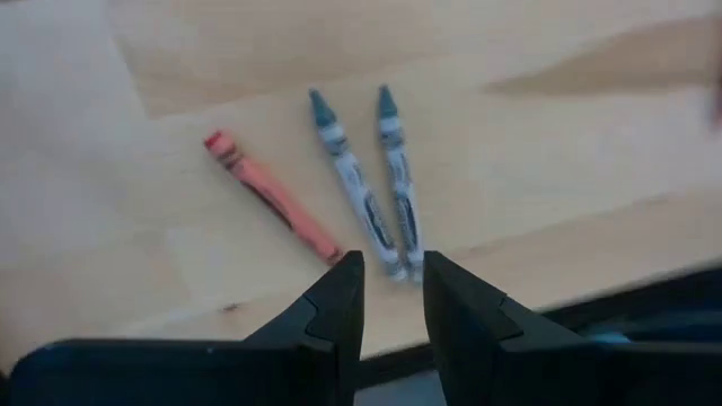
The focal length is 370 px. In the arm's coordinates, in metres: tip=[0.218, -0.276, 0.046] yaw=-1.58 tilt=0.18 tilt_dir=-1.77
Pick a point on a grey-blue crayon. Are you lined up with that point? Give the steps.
Grey-blue crayon: pixel (332, 133)
Where the gripper would land: (364, 203)
Gap right in the picture ≈ -0.013 m
Gap up in the picture ≈ 0.031 m
Picture right, in the arm's axes = (cos(yaw), sin(yaw)) = (cos(-1.58), sin(-1.58)) = (-0.009, -1.000)
Picture up, in the arm's axes = (-sin(yaw), cos(yaw)) = (1.000, -0.009)
Move = gap right * picture right + gap up * picture up = -0.013 * (-0.009, -1.000) + 0.031 * (1.000, -0.009) = (0.031, 0.013) m
Target = tip + move = (0.218, -0.276) + (0.031, 0.013) = (0.249, -0.263) m
Distance to move = sqrt(0.031^2 + 0.013^2) = 0.034 m
Lined up (within 0.02 m)? 0.034 >= 0.02, so no
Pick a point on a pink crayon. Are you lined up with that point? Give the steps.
Pink crayon: pixel (244, 168)
Where the gripper would land: (364, 203)
Gap right in the picture ≈ -0.049 m
Gap up in the picture ≈ 0.018 m
Picture right, in the arm's axes = (cos(yaw), sin(yaw)) = (cos(-1.58), sin(-1.58)) = (-0.009, -1.000)
Picture up, in the arm's axes = (-sin(yaw), cos(yaw)) = (1.000, -0.009)
Move = gap right * picture right + gap up * picture up = -0.049 * (-0.009, -1.000) + 0.018 * (1.000, -0.009) = (0.018, 0.049) m
Target = tip + move = (0.218, -0.276) + (0.018, 0.049) = (0.236, -0.227) m
Distance to move = sqrt(0.018^2 + 0.049^2) = 0.052 m
Lined up (within 0.02 m)? 0.052 >= 0.02, so no
